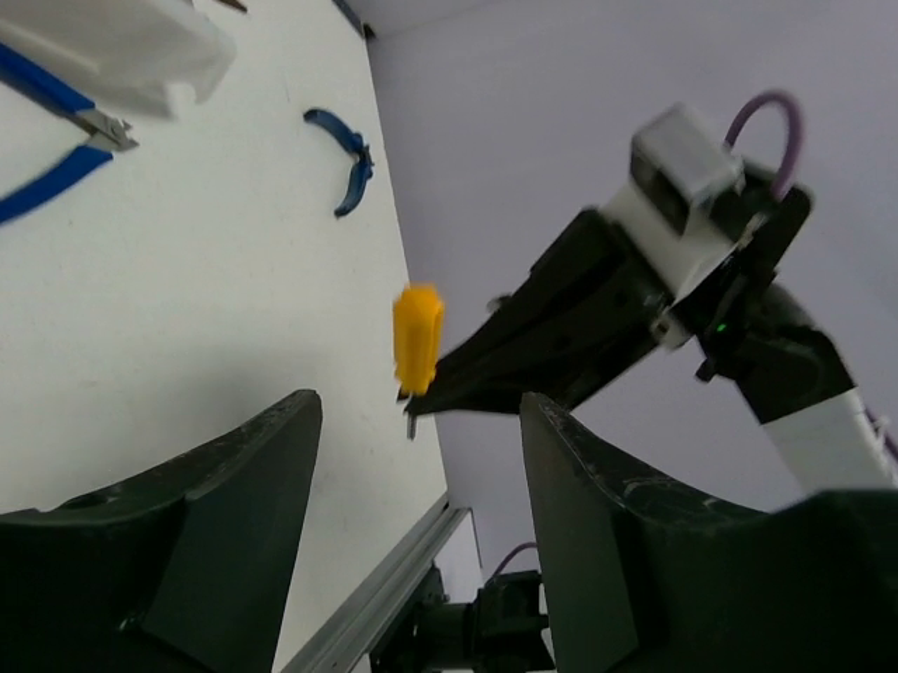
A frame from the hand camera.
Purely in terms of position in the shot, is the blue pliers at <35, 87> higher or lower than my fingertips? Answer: higher
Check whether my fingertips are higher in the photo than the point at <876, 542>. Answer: yes
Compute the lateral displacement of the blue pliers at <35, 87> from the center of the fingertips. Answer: 7.5 in to the left
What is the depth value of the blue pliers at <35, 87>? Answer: 10.4 in
